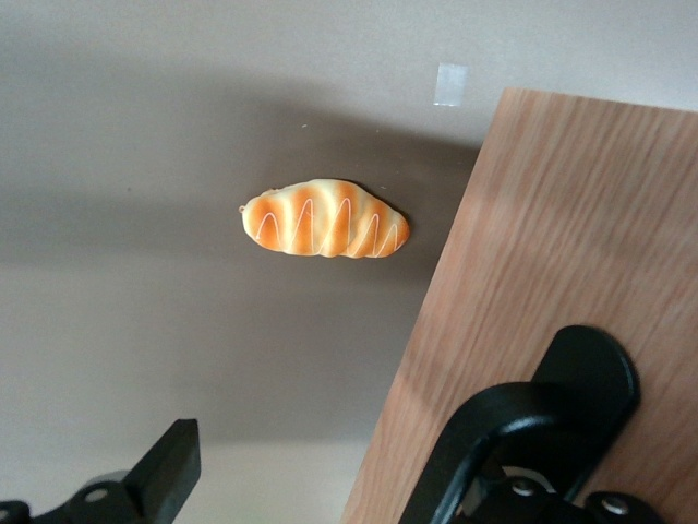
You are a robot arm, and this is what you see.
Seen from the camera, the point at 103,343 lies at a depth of 36.3 cm.
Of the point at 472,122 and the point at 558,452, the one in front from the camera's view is the point at 558,452.
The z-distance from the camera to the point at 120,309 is 35.3 cm.
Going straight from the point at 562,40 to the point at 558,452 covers 33.9 cm.
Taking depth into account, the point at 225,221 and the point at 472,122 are 21.9 cm apart.
